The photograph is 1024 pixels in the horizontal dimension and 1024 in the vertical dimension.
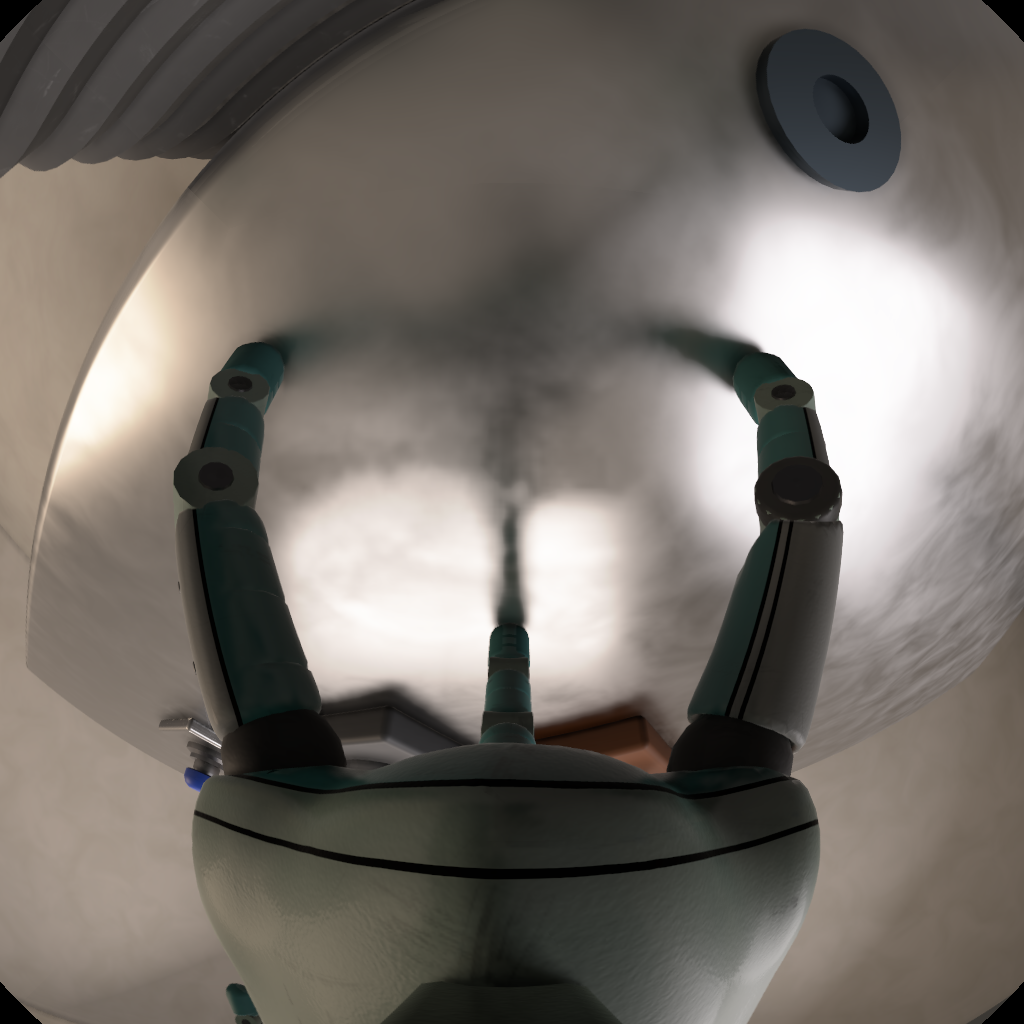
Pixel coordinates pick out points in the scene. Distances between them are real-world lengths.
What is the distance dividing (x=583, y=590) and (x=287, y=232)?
0.547 feet

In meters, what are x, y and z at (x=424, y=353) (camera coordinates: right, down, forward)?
(-0.024, -0.044, 0.109)

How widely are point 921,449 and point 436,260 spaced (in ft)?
0.685

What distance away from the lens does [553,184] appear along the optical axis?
0.080 meters

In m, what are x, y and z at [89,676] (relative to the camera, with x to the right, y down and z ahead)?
(-0.580, 0.226, 0.331)

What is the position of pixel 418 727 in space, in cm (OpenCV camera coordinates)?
(-6.5, 14.9, 25.9)

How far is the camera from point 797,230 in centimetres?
8.0

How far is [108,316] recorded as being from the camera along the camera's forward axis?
8.9 cm

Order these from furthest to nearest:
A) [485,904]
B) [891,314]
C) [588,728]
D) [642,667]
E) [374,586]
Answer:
[588,728] → [642,667] → [374,586] → [891,314] → [485,904]

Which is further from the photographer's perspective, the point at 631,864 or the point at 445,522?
the point at 445,522

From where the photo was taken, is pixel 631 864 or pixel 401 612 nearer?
pixel 631 864

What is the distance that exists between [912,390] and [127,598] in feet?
1.439

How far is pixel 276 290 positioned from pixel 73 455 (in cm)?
15.5

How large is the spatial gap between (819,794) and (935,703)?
3.708ft

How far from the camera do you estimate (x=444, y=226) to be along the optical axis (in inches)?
3.42

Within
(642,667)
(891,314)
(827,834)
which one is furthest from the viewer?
(827,834)

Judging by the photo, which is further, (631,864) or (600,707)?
(600,707)

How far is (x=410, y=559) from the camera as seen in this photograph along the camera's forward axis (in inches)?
6.34

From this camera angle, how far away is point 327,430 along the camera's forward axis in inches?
4.88

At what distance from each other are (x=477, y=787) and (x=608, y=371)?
0.110 metres

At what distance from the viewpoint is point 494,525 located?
0.150 m

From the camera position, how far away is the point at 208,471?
2.49 inches

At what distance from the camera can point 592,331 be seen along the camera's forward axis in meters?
0.105
